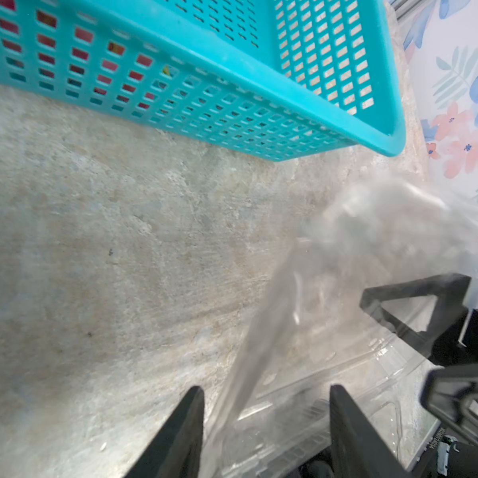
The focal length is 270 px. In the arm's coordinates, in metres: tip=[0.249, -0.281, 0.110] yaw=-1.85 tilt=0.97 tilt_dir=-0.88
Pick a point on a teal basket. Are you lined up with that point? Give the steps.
Teal basket: pixel (270, 78)
Spot straight below the gripper: (171, 365)
Offset right in the image ≈ -0.009 m, ignoring height (the point only appears right of the landing spot because of the viewpoint)
Offset up in the image ≈ 0.115 m
Image right, in the arm's axes = (cos(yaw), sin(yaw)) = (cos(-1.85), sin(-1.85)) = (-0.276, -0.961)
Image up, in the arm's axes = (-sin(yaw), cos(yaw)) = (0.961, -0.276)
Move = offset right × image right + offset up × image up = -0.009 × (-0.276, -0.961) + 0.115 × (0.961, -0.276) = (0.113, -0.023) m
Goal = tip + move = (0.249, -0.281) + (0.113, -0.023) = (0.362, -0.304) m
Length of the move = √(0.113² + (-0.023)²) = 0.115 m
Lined up (within 0.02 m)? 0.115 ≥ 0.02, so no
